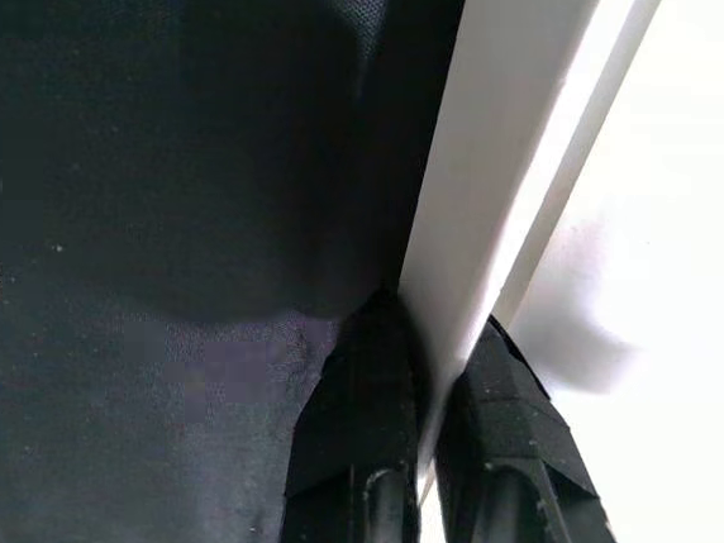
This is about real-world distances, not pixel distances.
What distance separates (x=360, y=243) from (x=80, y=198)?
53 millimetres

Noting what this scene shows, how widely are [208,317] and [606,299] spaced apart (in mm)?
83

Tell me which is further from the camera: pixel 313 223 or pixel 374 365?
pixel 313 223

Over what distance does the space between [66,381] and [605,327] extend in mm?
125

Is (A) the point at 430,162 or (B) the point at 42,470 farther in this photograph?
(B) the point at 42,470

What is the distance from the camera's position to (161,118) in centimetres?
8.7

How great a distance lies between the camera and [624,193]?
86mm

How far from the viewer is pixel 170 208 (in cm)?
9.7

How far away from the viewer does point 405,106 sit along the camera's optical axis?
0.087 m

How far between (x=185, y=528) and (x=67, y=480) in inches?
1.75

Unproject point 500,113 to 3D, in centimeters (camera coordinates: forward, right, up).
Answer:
(6.2, 1.7, 1.9)

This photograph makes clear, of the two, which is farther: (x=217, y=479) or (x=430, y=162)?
(x=217, y=479)

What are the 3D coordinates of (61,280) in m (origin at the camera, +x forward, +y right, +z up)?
(0.106, -0.062, -0.002)

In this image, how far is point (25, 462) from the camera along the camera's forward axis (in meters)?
0.144

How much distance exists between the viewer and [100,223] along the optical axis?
0.099 m

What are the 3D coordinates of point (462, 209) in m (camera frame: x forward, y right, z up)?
(0.068, 0.014, 0.008)

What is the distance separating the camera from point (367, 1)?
7.7 cm

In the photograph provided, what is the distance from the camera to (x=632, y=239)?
9.0 centimetres

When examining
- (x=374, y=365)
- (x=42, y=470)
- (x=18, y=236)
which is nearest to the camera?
(x=374, y=365)

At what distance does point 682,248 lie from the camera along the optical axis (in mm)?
91

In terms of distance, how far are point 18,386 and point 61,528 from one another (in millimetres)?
67

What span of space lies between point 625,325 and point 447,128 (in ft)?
0.183

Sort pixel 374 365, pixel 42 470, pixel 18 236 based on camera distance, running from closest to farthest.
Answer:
pixel 374 365
pixel 18 236
pixel 42 470
